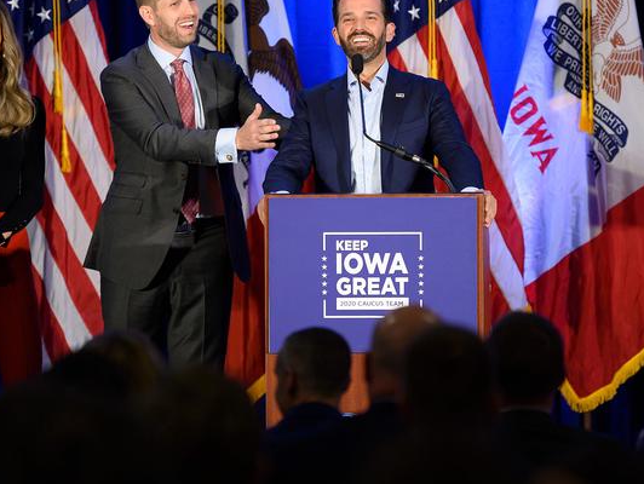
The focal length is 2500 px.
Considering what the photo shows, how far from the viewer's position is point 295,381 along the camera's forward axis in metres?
5.96

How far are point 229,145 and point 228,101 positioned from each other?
3.19 feet

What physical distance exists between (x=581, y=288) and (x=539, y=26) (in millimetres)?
1332

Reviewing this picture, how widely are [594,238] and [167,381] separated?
905cm

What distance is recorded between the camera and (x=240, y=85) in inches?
405

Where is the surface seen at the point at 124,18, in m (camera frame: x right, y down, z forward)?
(-1.02, -1.16, 12.95)

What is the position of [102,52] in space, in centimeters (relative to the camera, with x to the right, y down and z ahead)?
(-112, -97, 1276)

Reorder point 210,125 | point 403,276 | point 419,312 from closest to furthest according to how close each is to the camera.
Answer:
1. point 419,312
2. point 403,276
3. point 210,125

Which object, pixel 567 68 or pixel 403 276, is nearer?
pixel 403 276

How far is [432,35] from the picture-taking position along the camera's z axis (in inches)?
494

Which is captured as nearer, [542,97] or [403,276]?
[403,276]

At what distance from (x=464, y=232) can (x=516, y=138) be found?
4.17 meters

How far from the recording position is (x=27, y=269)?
10756 mm

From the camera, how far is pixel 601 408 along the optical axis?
13.1m

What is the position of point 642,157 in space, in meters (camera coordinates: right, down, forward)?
(1.58, -0.41, 12.33)

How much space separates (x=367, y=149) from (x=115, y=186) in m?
1.02

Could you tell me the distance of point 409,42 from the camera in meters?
12.7

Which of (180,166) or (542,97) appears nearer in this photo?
(180,166)

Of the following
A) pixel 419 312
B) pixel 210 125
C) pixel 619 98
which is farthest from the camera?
pixel 619 98

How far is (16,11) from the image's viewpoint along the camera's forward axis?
12.7 meters

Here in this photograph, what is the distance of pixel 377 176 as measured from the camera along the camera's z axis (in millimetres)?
9916

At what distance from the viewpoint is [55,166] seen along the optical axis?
12881 mm

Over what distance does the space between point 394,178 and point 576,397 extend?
122 inches
